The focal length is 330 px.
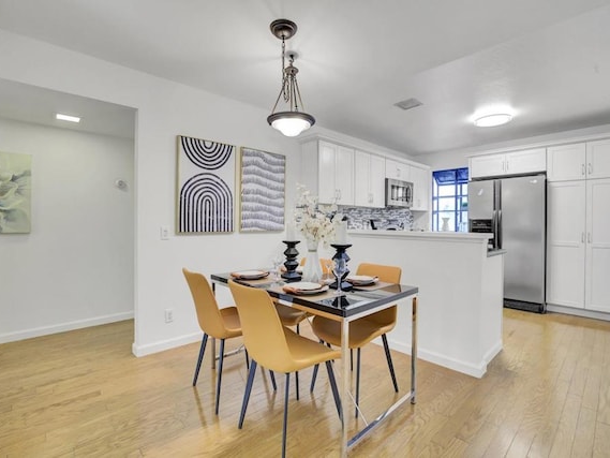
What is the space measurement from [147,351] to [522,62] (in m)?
4.11

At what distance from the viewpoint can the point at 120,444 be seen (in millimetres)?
1760

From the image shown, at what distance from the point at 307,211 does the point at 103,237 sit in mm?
2899

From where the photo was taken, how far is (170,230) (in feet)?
10.3

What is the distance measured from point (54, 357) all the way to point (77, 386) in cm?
73

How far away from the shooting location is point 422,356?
2.87 meters

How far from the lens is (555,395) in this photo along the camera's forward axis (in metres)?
2.29

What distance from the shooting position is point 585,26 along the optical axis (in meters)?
2.27

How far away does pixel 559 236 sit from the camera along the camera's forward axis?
176 inches

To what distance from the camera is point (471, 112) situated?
3.97 metres

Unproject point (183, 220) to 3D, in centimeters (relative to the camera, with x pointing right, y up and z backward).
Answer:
(-118, 8, -318)

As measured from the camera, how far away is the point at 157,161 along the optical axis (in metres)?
3.03

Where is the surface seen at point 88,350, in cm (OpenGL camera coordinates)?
(-201, -113, -302)

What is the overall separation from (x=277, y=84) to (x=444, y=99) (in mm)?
1833

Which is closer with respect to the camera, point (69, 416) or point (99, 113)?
point (69, 416)

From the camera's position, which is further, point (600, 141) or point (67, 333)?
point (600, 141)

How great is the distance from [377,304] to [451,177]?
17.0ft

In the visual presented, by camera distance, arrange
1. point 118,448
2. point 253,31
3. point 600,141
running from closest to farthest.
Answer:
point 118,448
point 253,31
point 600,141

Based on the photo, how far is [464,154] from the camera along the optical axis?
5882mm

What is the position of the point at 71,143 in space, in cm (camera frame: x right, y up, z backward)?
(-255, 94, -355)

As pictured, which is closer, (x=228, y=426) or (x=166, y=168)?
(x=228, y=426)

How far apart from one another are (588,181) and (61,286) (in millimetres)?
6407

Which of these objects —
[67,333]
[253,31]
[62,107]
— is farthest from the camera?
[67,333]
